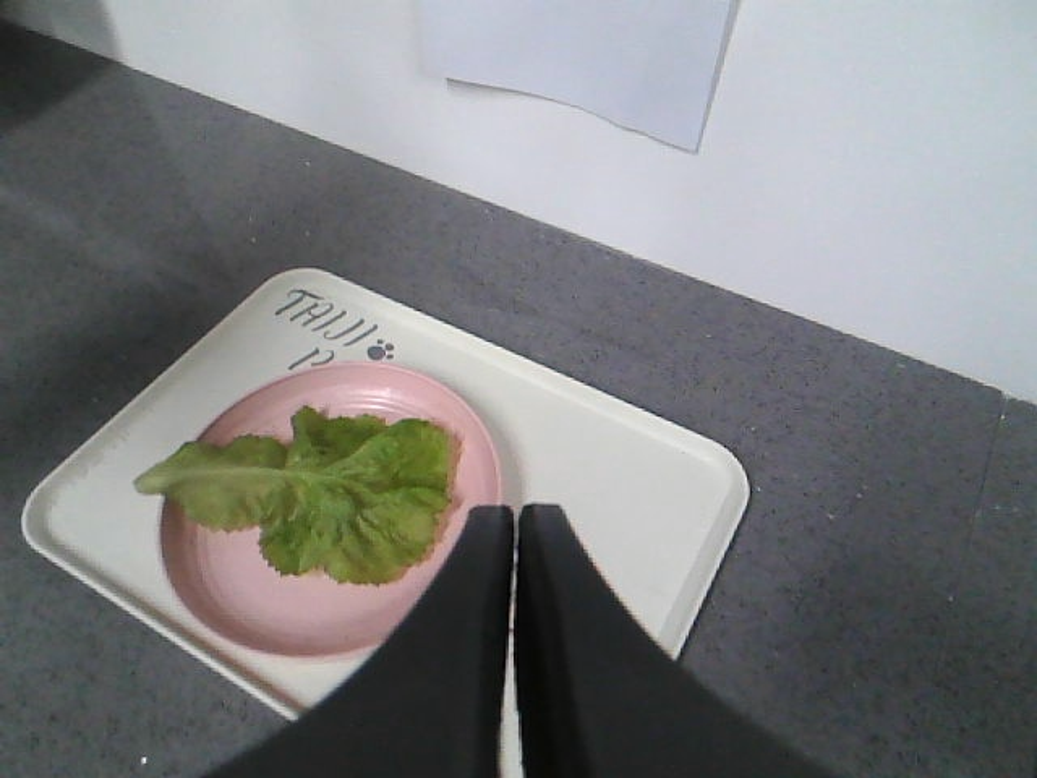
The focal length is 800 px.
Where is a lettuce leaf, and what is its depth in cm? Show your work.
Position in the image: (347, 501)
Endpoints: (142, 475), (445, 507)
Size in pixels = √((445 − 142)² + (507 − 475)²) = 305 px
Real size ≈ 17.5 cm
Distance = focal length × real size / size in pixels = 800 × 17.5 / 305 = 45.9 cm
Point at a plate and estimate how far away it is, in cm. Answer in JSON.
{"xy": [261, 608], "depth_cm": 45.4}
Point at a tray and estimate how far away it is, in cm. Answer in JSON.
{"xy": [657, 525], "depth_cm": 49.4}
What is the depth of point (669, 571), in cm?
47.6
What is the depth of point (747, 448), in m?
0.54
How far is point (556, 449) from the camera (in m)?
0.53
